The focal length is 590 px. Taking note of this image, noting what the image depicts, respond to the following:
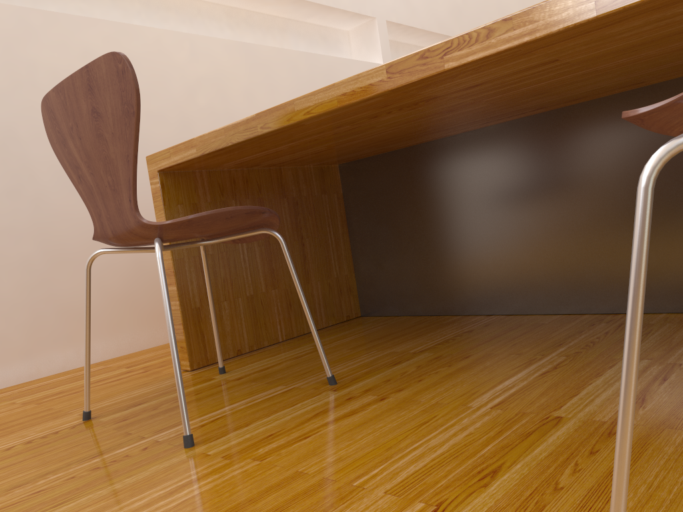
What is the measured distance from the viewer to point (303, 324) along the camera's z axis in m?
1.95

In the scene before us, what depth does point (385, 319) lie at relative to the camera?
2.02m

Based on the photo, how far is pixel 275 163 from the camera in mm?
1816

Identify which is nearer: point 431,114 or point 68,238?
point 431,114

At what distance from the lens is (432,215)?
74.4 inches

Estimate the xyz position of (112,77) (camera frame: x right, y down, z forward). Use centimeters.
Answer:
(-40, -31, 102)

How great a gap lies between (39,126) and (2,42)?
28 centimetres

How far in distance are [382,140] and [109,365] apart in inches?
45.3

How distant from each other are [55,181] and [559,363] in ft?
5.48

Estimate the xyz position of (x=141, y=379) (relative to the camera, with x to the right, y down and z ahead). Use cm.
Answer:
(-55, 34, 163)

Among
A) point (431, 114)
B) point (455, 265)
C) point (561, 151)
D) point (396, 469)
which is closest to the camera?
point (396, 469)

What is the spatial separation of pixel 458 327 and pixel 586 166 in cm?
55

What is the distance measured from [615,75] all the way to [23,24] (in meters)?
1.81

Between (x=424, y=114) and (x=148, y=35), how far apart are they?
141 centimetres

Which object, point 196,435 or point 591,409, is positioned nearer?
point 591,409

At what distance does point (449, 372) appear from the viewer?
4.03 feet

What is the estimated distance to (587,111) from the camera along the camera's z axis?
1524 millimetres

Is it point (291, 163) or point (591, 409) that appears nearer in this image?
point (591, 409)

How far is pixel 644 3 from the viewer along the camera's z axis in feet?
2.51

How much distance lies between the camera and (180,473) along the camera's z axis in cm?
89

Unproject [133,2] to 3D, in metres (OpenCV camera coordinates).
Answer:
(-0.87, -1.06, 2.48)

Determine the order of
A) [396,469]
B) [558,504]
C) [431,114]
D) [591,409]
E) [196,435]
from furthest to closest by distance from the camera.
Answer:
[431,114] > [196,435] > [591,409] > [396,469] > [558,504]

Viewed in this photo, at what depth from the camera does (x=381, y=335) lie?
1741 mm
